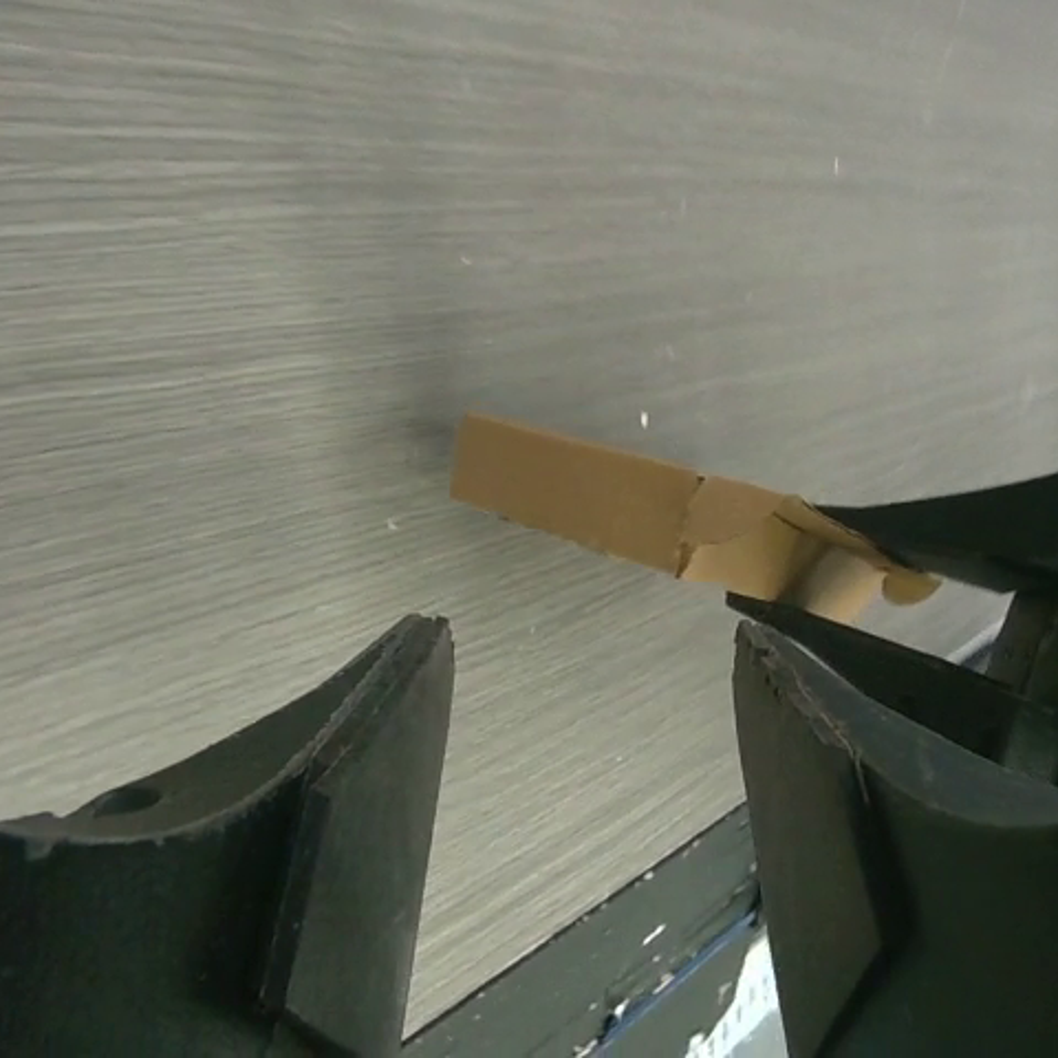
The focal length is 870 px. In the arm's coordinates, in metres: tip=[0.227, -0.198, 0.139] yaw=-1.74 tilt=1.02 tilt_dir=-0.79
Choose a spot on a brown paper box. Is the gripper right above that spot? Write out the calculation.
Brown paper box: at (675, 519)
Going straight down, the gripper lands at: (279, 562)
Gap right in the image ≈ 0.053 m
Gap up in the image ≈ 0.015 m
Image right, in the arm's axes = (cos(yaw), sin(yaw)) = (cos(-1.74), sin(-1.74)) = (-0.168, -0.986)
Image up, in the arm's axes = (-sin(yaw), cos(yaw)) = (0.986, -0.168)
Move = gap right × image right + gap up × image up = 0.053 × (-0.168, -0.986) + 0.015 × (0.986, -0.168) = (0.006, -0.055) m
Goal = tip + move = (0.227, -0.198) + (0.006, -0.055) = (0.233, -0.253) m
Distance to move = √(0.006² + (-0.055)²) = 0.055 m
Lined up (within 0.02 m)? 0.055 ≥ 0.02, so no
